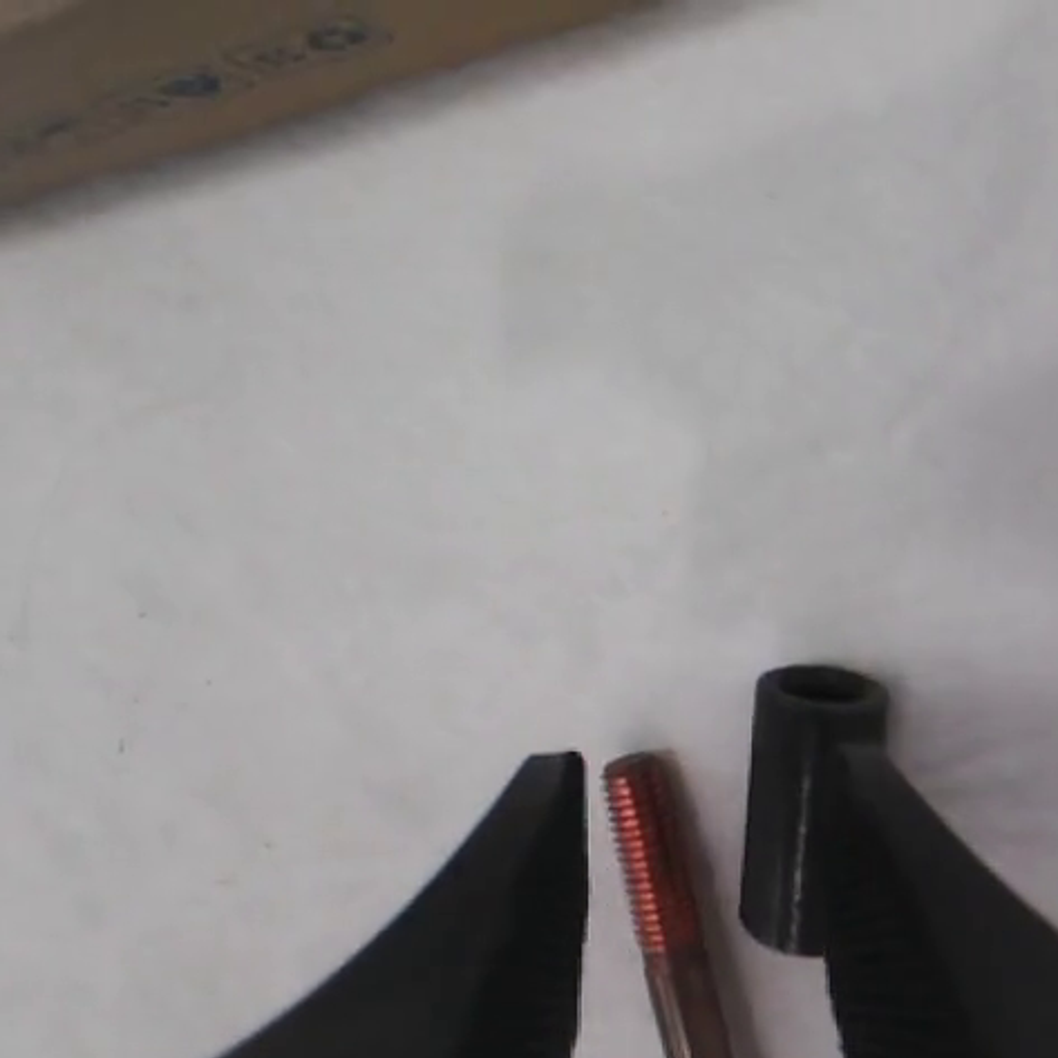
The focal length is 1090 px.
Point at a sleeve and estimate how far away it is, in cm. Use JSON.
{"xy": [801, 815], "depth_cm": 14.2}
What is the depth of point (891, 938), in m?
0.086
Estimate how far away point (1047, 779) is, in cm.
14.8
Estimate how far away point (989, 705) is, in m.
0.149
